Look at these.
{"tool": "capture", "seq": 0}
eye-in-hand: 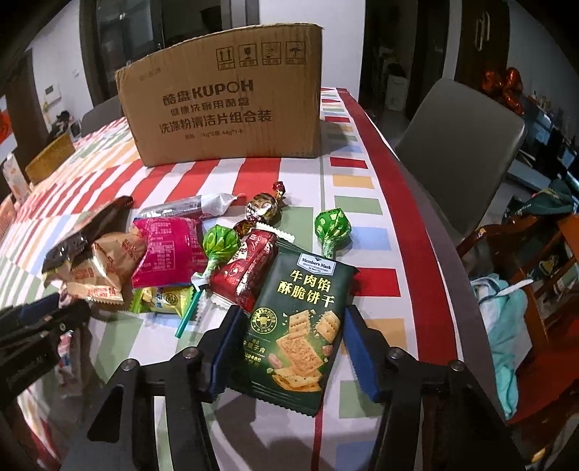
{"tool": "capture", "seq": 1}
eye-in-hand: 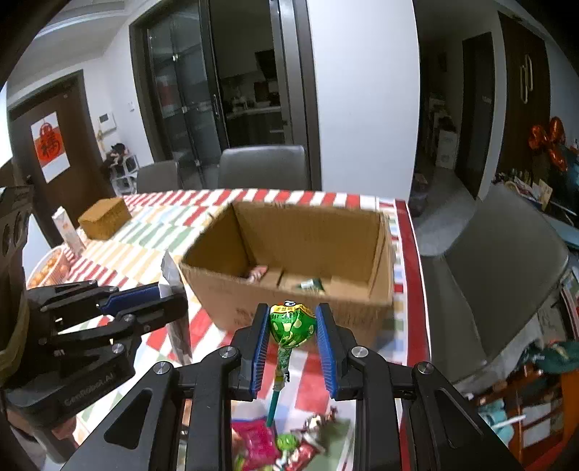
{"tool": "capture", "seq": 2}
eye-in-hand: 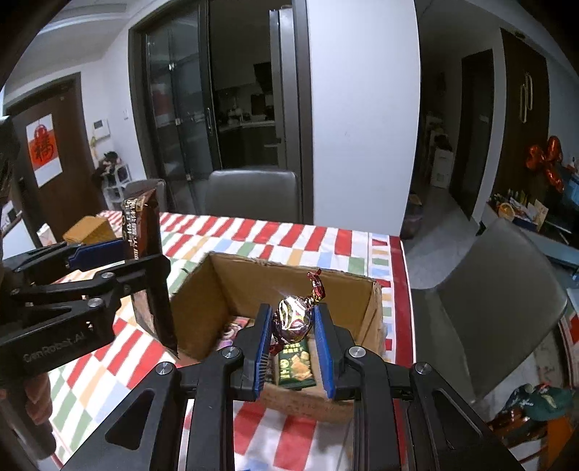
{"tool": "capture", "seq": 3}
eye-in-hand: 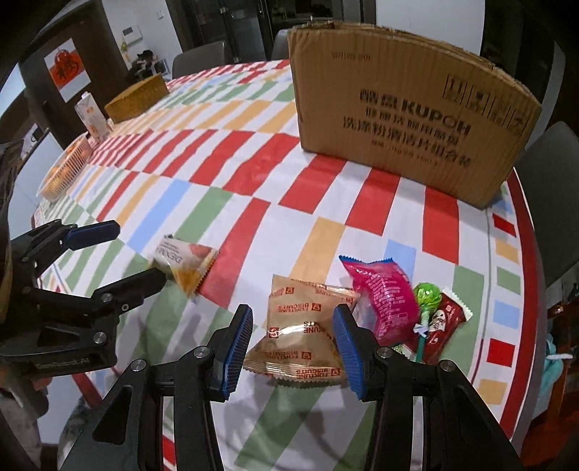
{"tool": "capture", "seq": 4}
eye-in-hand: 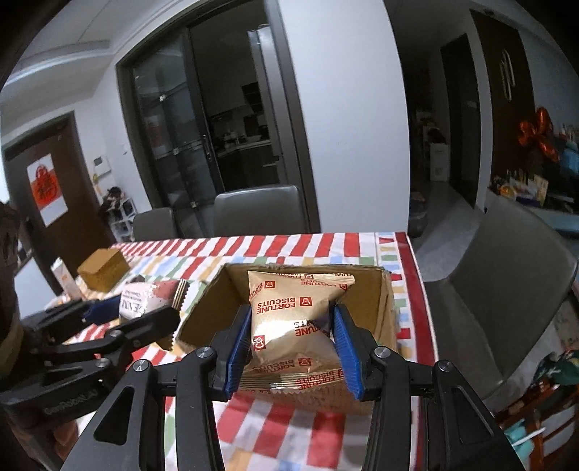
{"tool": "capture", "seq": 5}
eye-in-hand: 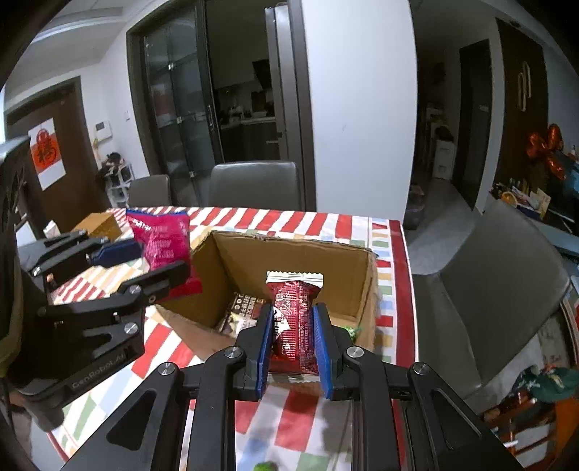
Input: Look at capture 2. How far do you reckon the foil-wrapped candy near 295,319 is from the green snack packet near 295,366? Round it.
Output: Approx. 23 cm
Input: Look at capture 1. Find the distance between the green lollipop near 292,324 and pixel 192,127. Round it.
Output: Approx. 195 cm
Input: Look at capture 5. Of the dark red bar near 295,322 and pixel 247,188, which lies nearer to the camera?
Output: The dark red bar near 295,322
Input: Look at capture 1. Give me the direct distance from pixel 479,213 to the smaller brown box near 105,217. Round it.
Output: Approx. 124 cm
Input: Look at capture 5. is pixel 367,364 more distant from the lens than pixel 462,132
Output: No
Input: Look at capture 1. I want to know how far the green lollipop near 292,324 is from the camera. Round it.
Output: Approx. 10 cm
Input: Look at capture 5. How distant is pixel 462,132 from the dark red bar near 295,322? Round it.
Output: Approx. 346 cm
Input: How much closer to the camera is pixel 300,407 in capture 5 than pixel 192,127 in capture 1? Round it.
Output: 127 cm
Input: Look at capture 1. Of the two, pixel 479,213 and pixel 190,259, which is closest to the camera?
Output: Pixel 190,259
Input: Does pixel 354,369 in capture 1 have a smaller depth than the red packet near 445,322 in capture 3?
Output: Yes
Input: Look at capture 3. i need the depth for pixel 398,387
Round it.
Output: Approx. 6 cm
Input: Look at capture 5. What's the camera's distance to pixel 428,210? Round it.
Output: Approx. 200 cm
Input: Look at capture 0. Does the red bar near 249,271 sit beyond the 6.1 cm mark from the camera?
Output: Yes
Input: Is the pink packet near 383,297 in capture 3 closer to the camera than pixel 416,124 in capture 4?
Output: Yes
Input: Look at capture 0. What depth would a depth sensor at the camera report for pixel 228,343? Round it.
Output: Approx. 9 cm
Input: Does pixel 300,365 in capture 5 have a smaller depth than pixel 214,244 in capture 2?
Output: Yes
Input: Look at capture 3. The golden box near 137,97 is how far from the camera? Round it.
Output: Approx. 44 cm
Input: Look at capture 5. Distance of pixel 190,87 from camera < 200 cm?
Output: Yes
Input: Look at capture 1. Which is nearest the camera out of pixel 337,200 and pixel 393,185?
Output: Pixel 337,200
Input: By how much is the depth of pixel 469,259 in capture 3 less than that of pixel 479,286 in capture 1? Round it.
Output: 33 cm
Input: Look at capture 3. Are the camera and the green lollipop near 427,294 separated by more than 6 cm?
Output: Yes
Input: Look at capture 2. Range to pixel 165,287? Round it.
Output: Approx. 13 cm
